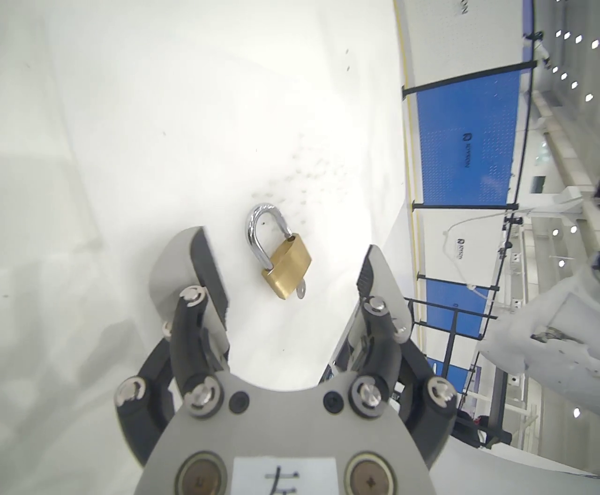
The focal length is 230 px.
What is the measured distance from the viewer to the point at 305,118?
0.624ft

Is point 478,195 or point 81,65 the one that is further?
point 478,195

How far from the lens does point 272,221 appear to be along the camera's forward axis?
0.174 metres

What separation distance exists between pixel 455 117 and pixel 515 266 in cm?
257.0

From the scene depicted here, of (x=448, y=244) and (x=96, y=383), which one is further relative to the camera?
(x=448, y=244)

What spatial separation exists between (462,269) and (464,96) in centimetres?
245.6

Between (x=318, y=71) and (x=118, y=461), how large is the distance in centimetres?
31.2

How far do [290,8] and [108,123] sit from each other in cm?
16.5

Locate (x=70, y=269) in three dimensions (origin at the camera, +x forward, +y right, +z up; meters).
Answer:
(0.088, -0.091, -0.009)

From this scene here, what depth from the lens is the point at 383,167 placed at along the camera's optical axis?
36.1 centimetres

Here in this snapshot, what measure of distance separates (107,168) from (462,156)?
3136 mm

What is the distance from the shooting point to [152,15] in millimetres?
94

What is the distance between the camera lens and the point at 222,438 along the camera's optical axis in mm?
52

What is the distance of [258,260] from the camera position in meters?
0.163

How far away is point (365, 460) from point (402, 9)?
10.104ft

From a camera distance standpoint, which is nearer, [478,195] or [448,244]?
[478,195]

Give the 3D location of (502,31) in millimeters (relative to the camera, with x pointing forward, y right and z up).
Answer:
(1576, 1751, 1791)

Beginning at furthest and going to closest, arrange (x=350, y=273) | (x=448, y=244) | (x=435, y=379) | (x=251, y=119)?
(x=448, y=244) → (x=350, y=273) → (x=251, y=119) → (x=435, y=379)

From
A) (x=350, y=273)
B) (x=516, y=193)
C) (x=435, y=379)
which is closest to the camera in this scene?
(x=435, y=379)

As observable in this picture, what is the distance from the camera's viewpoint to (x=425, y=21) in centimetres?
184.6

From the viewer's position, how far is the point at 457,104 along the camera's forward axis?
211.3 cm

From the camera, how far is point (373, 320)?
0.087 meters

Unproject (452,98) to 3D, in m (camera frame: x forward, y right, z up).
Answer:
(2.115, 1.608, 1.484)
